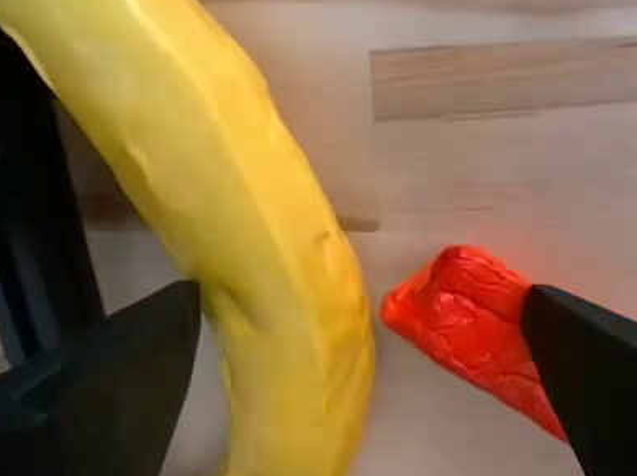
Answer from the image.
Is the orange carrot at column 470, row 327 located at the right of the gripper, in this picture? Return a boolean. true
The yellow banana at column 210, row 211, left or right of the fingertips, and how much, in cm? 3.1 cm to the left
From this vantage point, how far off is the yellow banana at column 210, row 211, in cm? 9.8 cm
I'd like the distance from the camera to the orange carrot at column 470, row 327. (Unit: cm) 12.4 cm
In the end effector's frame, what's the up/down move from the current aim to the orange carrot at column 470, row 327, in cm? 1.2 cm down
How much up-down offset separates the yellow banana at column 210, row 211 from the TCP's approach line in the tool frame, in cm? 2.3 cm up
